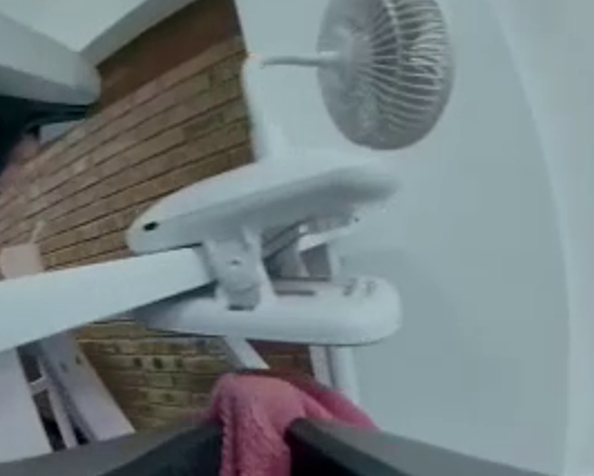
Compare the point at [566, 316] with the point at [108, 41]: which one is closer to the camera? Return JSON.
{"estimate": "point at [566, 316]"}

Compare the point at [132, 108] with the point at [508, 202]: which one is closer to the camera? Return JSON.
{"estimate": "point at [508, 202]"}

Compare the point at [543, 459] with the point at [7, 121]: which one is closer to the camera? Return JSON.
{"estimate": "point at [7, 121]"}

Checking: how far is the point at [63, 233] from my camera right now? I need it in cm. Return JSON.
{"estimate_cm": 106.8}

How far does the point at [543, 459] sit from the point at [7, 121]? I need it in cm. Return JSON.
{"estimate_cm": 74.8}

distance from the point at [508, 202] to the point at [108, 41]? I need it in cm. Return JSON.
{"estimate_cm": 104.0}

